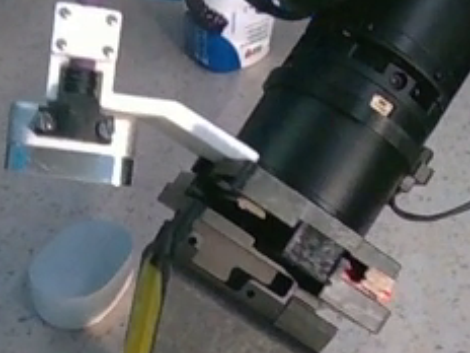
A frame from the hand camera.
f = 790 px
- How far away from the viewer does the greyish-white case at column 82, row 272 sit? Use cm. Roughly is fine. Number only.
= 36
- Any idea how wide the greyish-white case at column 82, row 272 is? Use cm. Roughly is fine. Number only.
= 6
